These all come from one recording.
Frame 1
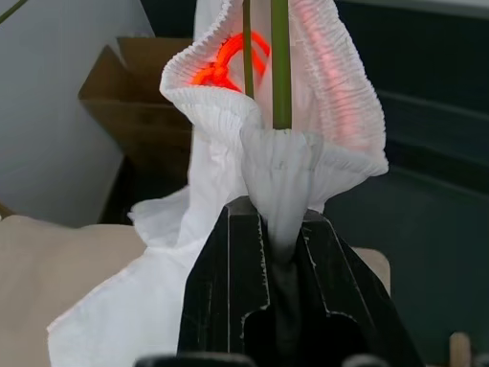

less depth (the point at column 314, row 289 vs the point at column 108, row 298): point at column 314, row 289
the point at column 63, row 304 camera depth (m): 0.36
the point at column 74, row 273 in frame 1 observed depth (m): 0.37
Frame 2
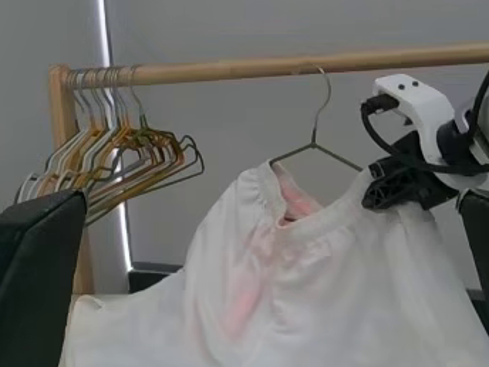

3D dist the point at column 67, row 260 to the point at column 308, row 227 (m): 0.51
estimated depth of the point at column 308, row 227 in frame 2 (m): 0.59
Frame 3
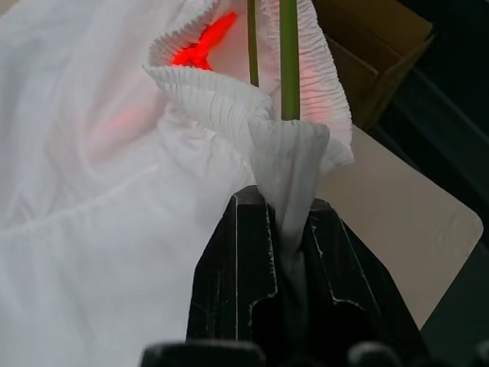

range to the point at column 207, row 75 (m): 0.11
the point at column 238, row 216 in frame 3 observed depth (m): 0.07
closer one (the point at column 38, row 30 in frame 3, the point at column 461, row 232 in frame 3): point at column 461, row 232 in frame 3
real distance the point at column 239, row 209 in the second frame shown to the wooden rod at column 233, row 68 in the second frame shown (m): 0.22
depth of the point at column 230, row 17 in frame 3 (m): 0.14
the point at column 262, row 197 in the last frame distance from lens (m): 0.07
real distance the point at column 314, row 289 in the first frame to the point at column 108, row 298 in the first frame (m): 0.33
